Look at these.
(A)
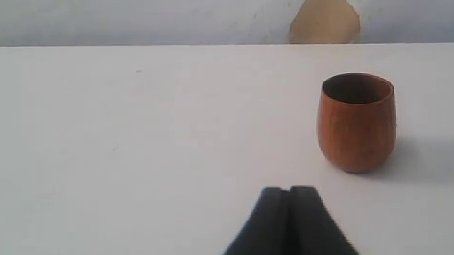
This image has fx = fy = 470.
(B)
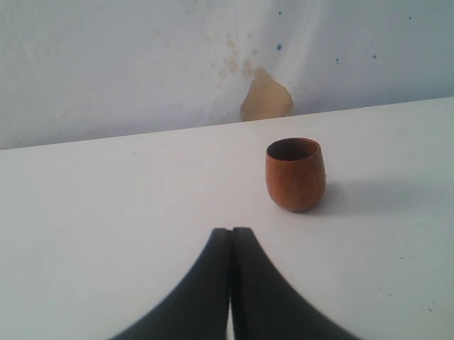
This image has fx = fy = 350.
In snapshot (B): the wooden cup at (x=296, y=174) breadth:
7.1 centimeters
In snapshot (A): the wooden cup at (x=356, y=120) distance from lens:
41.0 centimeters
